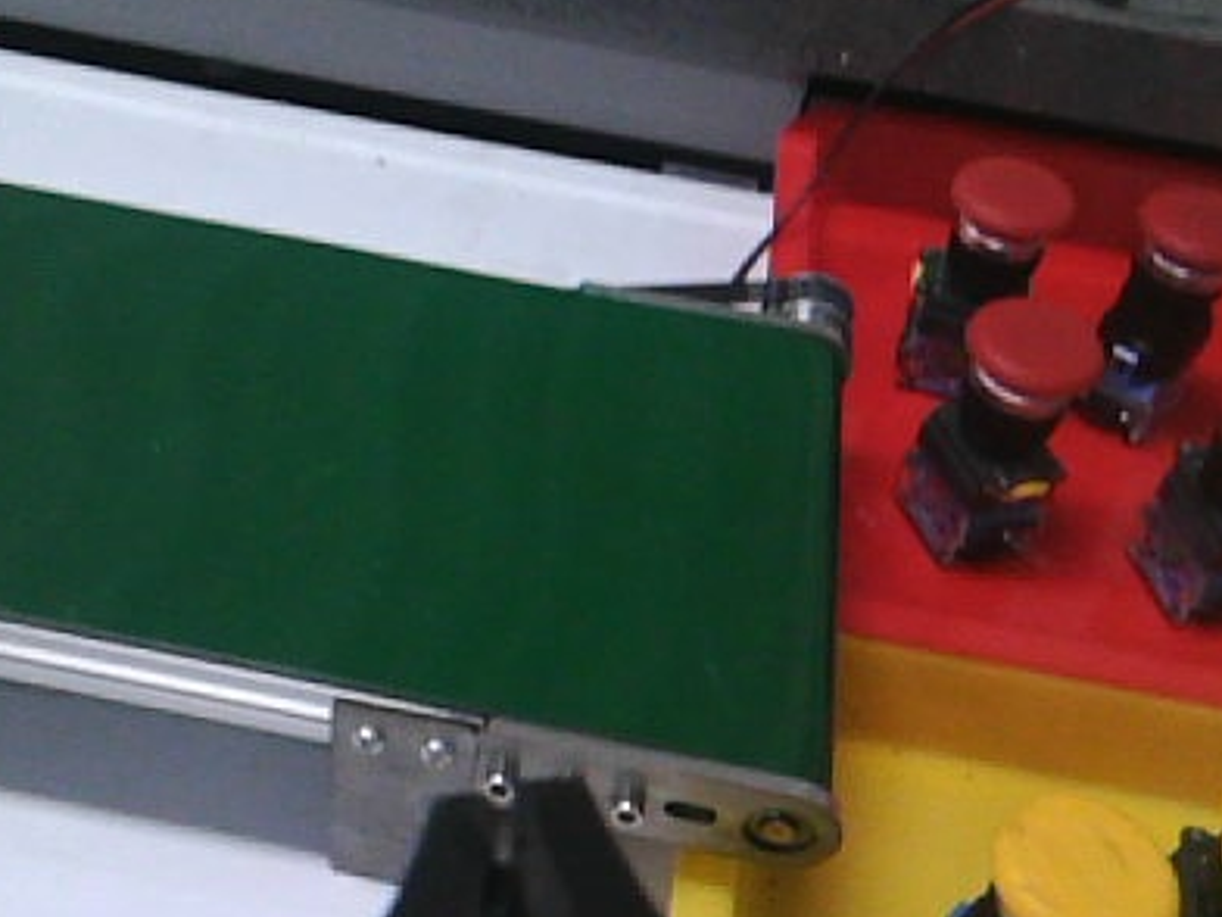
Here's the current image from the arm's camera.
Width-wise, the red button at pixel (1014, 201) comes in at 3.7 cm.
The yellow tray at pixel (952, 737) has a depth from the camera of 42.1 cm.
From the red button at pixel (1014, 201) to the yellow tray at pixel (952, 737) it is 16.9 cm.
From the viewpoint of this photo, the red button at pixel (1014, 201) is 47.4 cm away.
